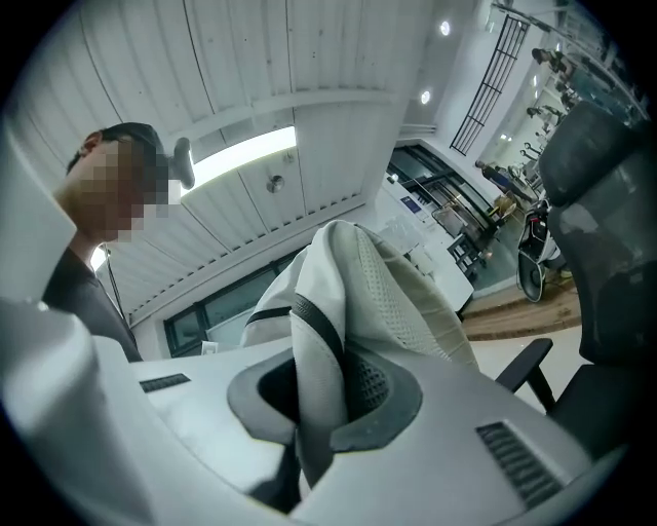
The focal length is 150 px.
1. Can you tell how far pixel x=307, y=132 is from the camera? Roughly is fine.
About 1.5 metres.
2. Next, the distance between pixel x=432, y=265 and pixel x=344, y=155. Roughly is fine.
About 2.1 metres.
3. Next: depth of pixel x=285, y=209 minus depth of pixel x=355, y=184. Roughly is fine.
About -0.4 metres.
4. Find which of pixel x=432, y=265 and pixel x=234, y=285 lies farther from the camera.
Pixel x=234, y=285.
